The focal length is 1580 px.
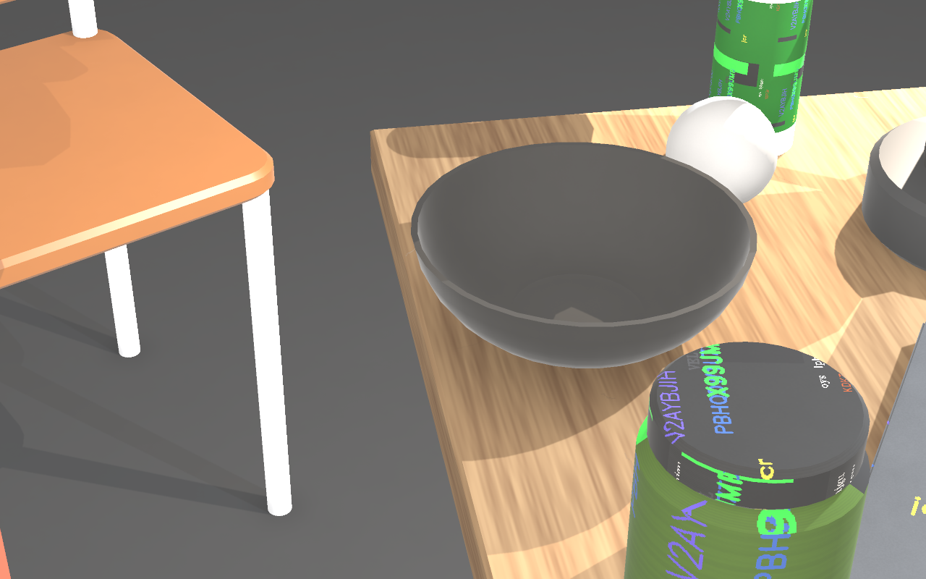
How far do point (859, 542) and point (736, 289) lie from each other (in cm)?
12.9

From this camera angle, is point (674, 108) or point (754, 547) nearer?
point (754, 547)

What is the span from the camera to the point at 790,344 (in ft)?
2.366

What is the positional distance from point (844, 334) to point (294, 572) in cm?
113.4

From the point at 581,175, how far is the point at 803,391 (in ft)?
1.047

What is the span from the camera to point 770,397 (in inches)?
18.39

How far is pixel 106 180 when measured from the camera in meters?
1.561

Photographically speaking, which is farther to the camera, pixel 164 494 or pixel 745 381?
pixel 164 494

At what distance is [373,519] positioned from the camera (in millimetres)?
1833

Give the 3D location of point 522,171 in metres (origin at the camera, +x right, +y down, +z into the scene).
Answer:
(0.029, -0.057, 0.770)

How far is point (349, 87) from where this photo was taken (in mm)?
2727

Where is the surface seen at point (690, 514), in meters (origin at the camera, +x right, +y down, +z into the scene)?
(0.065, 0.065, 0.454)

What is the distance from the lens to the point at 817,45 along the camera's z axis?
2.878 meters

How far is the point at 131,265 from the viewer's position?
7.435 feet

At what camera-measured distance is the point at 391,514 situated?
6.036 feet

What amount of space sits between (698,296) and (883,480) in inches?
5.38

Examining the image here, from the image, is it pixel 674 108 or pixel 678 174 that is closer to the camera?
pixel 678 174
